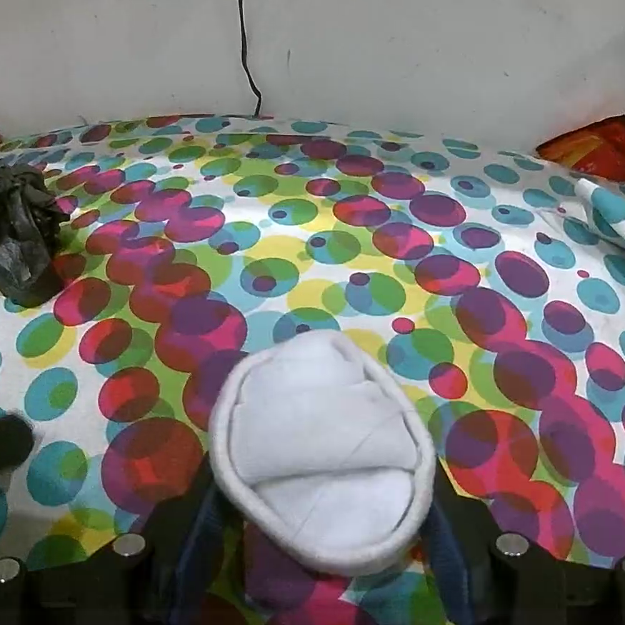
<question>How wide does the rolled white sock @ (323, 457) measure?</question>
<answer>2.2 inches</answer>
<question>How far does the camera sit from the rolled white sock @ (323, 457)?</question>
<answer>3.5 inches</answer>
